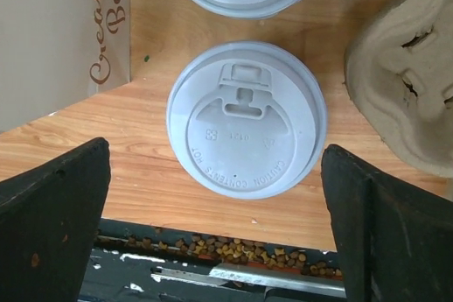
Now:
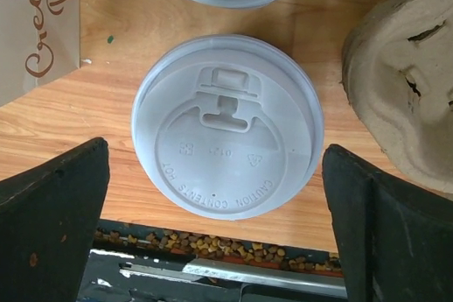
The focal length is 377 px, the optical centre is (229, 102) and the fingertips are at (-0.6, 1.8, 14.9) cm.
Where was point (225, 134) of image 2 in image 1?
[243, 121]
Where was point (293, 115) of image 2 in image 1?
[299, 101]
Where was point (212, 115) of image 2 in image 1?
[232, 105]
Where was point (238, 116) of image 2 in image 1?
[254, 105]
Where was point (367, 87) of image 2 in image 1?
[364, 83]
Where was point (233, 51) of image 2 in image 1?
[249, 51]
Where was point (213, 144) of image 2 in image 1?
[234, 130]
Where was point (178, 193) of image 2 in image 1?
[205, 175]
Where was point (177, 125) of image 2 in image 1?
[203, 115]
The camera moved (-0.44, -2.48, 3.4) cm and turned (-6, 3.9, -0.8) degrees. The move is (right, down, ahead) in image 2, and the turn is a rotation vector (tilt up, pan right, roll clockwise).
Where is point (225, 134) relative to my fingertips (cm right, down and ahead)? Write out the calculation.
Same point in image 1: (243, 121)
Lens distortion: small
Without the rotation = (243, 121) rotated by (6, -3.9, 0.8) degrees = (217, 81)
Shift in y = 81 − 134 = -53 px
Pixels from centre = 81 − 102 = -21 px
Depth = (focal length × move down − pixels from centre × move ahead) / shift = (377 × (-2.48) − (-21) × 3.4) / (-53) = (-934.96 − (-71.4)) / (-53) = -863.56 / (-53) = 16.3 cm
Right of the camera = (x − centre x) × depth / focal length = (225 − 229) × 16.3 / 377 = -0.2 cm
Down from the camera = (y − centre y) × depth / focal length = (134 − 102) × 16.3 / 377 = 1.4 cm
Offset = (right, down, depth) − fingertips = (-0.2, 1.4, 16.3) − (-0.6, 1.8, 14.9) = (0.4, -0.4, 1.4) cm
Between the fingers? maybe
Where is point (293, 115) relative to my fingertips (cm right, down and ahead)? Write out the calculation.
Same point in image 1: (299, 101)
Lens distortion: small
Without the rotation = (299, 101) rotated by (6, -3.9, 0.8) degrees = (273, 62)
Shift in y = 62 − 115 = -53 px
Pixels from centre = 62 − 102 = -40 px
Depth = (focal length × move down − pixels from centre × move ahead) / shift = (377 × (-2.48) − (-40) × 3.4) / (-53) = (-934.96 − (-136)) / (-53) = -798.96 / (-53) = 15.1 cm
Right of the camera = (x − centre x) × depth / focal length = (293 − 229) × 15.1 / 377 = 2.6 cm
Down from the camera = (y − centre y) × depth / focal length = (115 − 102) × 15.1 / 377 = 0.5 cm
Offset = (right, down, depth) − fingertips = (2.6, 0.5, 15.1) − (-0.6, 1.8, 14.9) = (3.2, -1.3, 0.2) cm
Between the fingers? maybe
